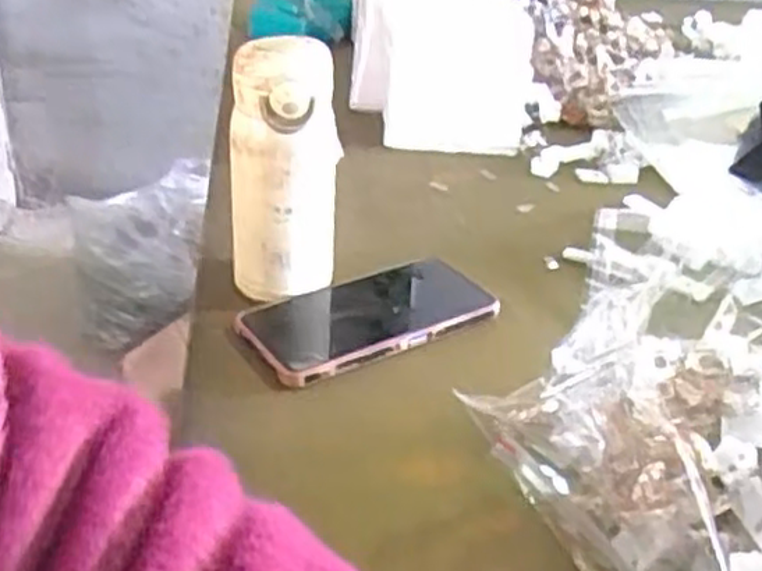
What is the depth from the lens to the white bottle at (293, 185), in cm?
59.3
